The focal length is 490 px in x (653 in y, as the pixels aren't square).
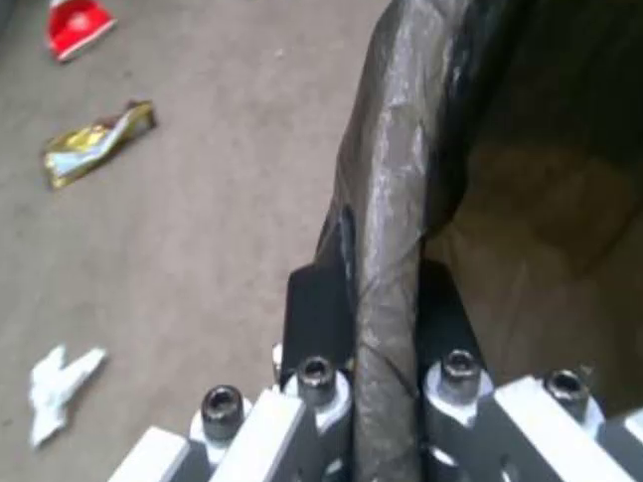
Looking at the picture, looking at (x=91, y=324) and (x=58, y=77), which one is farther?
(x=58, y=77)

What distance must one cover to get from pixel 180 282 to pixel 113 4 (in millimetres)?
813

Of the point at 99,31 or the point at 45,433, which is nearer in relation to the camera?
the point at 45,433

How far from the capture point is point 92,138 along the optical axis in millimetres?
852

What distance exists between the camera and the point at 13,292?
673 mm

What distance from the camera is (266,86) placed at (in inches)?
39.81

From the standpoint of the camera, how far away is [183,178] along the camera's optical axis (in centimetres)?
82.7

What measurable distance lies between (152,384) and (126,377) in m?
0.034

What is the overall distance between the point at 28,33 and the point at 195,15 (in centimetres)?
38.2

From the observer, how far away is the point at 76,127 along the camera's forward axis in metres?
0.914

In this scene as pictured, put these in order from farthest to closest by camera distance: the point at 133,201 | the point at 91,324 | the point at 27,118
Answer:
the point at 27,118 → the point at 133,201 → the point at 91,324

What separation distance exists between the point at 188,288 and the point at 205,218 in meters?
0.115

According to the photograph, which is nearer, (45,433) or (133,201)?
(45,433)

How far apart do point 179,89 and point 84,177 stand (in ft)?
0.830

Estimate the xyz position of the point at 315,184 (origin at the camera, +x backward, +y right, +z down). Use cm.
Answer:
(-82.1, -1.0, -7.0)

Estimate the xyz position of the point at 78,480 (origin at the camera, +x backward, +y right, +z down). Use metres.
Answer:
(-0.511, -0.255, 0.189)

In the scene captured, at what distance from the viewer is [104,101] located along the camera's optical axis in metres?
0.968

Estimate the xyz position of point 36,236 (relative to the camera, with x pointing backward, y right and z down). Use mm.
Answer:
(-742, -434, -5)

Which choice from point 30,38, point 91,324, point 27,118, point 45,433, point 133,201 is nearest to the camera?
point 45,433

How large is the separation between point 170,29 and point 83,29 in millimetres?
200

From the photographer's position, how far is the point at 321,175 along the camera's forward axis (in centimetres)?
83.5

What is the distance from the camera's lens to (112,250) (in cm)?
72.5

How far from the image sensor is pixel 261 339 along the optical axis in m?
0.626
